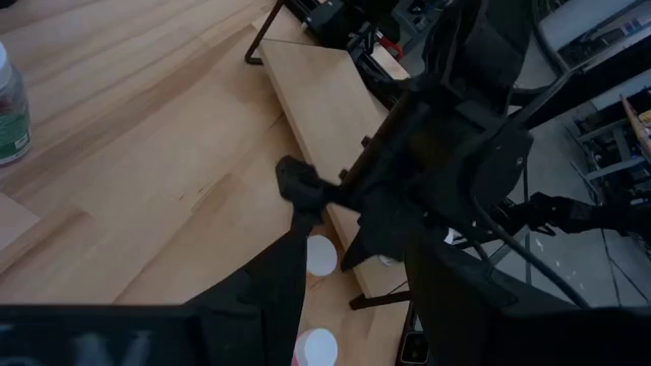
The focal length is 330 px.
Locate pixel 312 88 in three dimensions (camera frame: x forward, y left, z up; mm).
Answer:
(511, 23, 151)

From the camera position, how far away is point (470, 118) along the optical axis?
8.99 inches

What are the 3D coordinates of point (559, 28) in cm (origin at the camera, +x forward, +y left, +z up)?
(462.5, -329.9, 223.3)

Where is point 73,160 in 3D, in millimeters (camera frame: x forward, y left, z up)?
(321, 250, 26)

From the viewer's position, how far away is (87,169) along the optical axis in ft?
1.066

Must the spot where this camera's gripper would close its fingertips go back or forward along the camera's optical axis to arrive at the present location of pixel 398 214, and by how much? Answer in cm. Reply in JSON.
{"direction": "forward", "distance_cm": 16.4}

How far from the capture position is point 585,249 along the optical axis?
3.444 metres

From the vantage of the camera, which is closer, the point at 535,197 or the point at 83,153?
the point at 83,153

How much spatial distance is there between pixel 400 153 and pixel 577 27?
19.404 ft

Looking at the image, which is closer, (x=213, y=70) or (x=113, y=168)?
(x=113, y=168)

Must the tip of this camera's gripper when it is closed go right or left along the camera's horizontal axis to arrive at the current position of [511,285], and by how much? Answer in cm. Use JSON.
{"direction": "right", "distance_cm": 2.7}

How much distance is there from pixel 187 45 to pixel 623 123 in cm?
559.2

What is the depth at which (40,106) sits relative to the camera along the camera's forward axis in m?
0.322

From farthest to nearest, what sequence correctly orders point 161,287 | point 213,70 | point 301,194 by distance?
point 213,70 > point 161,287 > point 301,194

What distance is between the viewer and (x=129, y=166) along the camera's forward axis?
0.350 meters

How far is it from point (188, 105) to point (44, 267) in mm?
235

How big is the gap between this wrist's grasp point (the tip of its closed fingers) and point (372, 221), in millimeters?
173

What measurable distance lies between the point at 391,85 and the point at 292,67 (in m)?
0.244

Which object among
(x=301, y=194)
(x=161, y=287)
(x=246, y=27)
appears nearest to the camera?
(x=301, y=194)

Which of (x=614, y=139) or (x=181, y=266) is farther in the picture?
(x=614, y=139)

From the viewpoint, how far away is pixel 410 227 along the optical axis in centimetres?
27.4

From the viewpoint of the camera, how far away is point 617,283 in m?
3.605

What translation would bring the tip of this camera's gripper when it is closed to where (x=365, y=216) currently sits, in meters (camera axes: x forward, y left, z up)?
(0.173, -0.022, -0.006)

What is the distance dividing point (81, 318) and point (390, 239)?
0.260 meters

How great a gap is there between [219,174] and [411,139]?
249 millimetres

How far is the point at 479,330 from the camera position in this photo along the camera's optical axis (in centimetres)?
6.3

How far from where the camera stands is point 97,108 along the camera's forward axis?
35.3 cm
